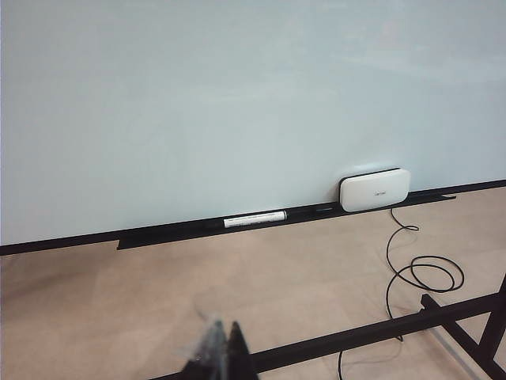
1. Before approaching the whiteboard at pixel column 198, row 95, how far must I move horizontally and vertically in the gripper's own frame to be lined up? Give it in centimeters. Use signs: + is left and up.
(+8, -5)
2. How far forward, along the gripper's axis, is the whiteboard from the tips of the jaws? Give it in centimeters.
44
